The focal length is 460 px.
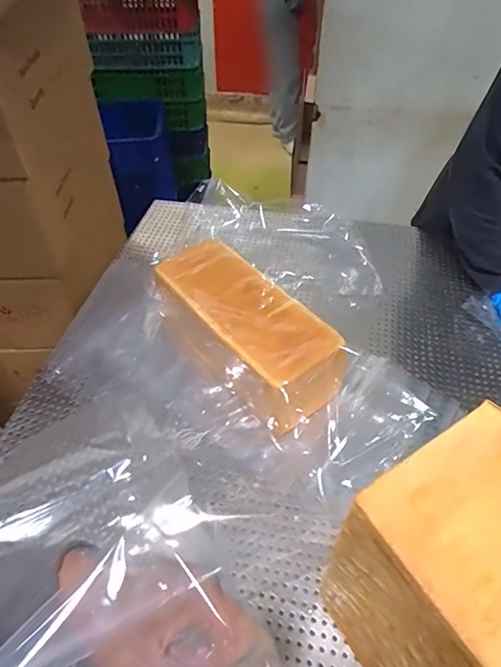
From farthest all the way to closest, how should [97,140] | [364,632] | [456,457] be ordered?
1. [97,140]
2. [364,632]
3. [456,457]

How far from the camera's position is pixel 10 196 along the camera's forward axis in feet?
3.23

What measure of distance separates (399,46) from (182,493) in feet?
4.82

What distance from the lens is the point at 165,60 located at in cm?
185.4

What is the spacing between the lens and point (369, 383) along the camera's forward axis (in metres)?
0.76

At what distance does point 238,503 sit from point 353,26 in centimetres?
141.4

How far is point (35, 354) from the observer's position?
1329 mm

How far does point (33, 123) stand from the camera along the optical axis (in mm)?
900

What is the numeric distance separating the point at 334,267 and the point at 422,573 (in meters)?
0.77

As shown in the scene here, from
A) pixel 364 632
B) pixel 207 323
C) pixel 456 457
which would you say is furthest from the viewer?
pixel 207 323

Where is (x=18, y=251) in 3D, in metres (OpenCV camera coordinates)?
(-0.556, -0.197, 1.092)

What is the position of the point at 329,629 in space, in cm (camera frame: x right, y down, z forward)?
(9.3, 35.1, 54.0)

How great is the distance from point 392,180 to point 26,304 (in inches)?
52.96

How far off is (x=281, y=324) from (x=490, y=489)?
0.45 meters

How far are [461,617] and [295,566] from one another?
14.73 inches

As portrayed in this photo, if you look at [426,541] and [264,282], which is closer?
[426,541]

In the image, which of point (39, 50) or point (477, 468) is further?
point (39, 50)

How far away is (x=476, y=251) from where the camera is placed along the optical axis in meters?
0.95

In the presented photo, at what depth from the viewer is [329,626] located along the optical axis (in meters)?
0.54

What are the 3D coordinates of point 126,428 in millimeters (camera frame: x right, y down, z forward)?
(-191, 146, 703)

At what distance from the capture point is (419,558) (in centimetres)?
27.0

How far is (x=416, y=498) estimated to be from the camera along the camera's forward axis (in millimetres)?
289

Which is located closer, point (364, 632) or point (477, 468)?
point (477, 468)
